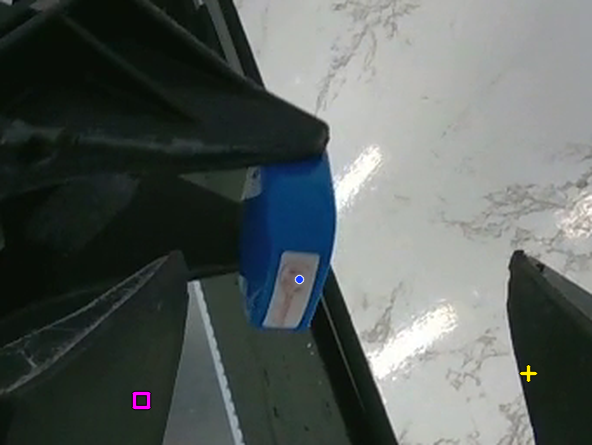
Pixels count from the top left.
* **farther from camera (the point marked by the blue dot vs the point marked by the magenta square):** The point marked by the blue dot
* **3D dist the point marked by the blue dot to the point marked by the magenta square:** 6.9 centimeters
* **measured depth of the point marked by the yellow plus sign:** 13.3 centimeters
